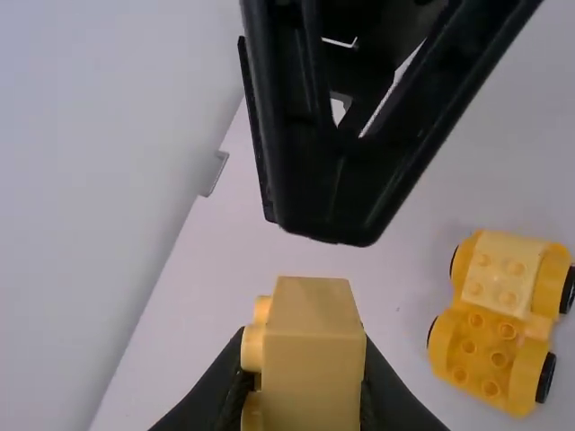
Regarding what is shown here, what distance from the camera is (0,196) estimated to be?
0.36 m

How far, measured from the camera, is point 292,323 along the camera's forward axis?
6.6 cm

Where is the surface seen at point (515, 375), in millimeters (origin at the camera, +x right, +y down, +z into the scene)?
(111, 79, 175)

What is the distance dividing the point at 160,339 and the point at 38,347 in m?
0.15

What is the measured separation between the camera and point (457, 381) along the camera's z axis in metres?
0.20

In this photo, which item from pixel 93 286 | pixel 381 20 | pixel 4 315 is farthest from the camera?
pixel 93 286

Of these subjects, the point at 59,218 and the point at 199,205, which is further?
the point at 199,205

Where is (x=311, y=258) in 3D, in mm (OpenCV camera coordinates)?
(15, 36, 320)

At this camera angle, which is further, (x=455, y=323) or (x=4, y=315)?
(x=4, y=315)

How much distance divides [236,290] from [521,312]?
261 millimetres

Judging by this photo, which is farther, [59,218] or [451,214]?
[59,218]

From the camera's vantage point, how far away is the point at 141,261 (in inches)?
18.77

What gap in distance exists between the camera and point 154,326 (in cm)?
44.1

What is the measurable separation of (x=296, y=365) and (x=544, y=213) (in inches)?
8.75

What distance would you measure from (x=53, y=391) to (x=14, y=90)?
14.31 inches

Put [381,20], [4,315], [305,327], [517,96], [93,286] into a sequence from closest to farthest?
1. [305,327]
2. [381,20]
3. [517,96]
4. [4,315]
5. [93,286]

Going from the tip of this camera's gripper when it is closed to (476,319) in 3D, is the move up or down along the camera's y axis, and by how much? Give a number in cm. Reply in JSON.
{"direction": "down", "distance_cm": 2.4}

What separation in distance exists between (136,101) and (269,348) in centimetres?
43.8

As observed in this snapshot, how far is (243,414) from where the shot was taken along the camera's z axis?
0.07m

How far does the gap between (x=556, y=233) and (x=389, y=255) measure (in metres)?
0.11

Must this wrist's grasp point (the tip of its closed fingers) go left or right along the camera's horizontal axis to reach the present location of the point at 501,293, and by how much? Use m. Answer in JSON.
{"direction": "right", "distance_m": 0.108}

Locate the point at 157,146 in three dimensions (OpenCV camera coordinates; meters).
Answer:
(-0.178, -0.094, 0.452)

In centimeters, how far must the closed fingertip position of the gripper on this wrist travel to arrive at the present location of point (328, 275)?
21.0

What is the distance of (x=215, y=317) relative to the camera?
37.5cm

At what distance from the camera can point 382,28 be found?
4.87 inches

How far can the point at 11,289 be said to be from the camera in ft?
1.27

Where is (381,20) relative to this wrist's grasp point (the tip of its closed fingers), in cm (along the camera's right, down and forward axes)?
(2.9, -10.3, 2.5)
